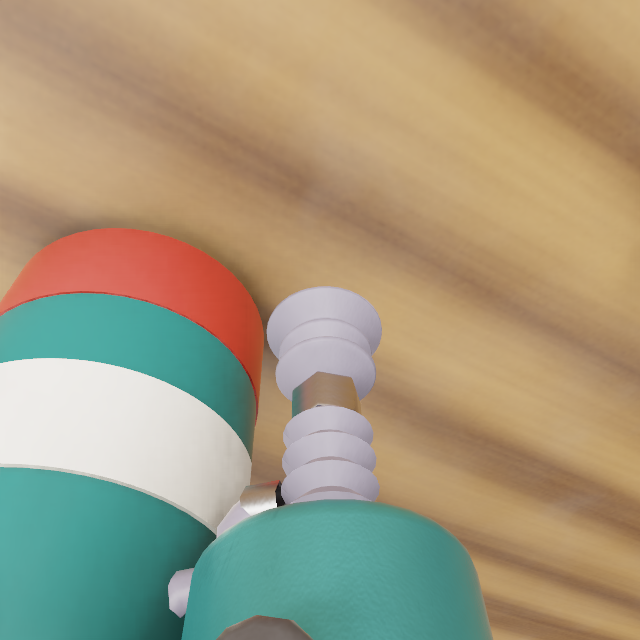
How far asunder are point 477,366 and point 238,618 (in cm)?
13.7

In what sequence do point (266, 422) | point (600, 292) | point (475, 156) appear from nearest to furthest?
point (475, 156) < point (600, 292) < point (266, 422)

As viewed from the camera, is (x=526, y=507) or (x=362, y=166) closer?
(x=362, y=166)

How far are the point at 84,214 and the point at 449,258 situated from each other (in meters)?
0.097

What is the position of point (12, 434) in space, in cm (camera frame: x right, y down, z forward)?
(-4.8, 1.8, 9.0)

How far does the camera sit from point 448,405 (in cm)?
19.5

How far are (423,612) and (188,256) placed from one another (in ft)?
0.333

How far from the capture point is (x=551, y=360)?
0.600 ft

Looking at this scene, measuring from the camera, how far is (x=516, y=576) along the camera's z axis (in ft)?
0.892

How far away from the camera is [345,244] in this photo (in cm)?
15.4

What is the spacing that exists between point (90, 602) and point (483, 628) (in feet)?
0.165

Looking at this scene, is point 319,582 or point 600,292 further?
point 600,292

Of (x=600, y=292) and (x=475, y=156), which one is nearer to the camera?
(x=475, y=156)

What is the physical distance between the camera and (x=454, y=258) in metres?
0.158

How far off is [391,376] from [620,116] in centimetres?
9.6

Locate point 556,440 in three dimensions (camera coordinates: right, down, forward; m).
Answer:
(0.086, 0.044, 0.208)

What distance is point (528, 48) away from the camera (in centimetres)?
12.4

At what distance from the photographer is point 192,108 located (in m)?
0.131

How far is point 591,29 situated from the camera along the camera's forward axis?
0.400ft

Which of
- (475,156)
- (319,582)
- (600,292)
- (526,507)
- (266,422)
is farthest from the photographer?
(526,507)

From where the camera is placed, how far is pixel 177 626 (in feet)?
0.272

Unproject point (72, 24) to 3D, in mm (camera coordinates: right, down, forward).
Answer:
(-51, -61, 119)

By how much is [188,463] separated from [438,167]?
0.091m
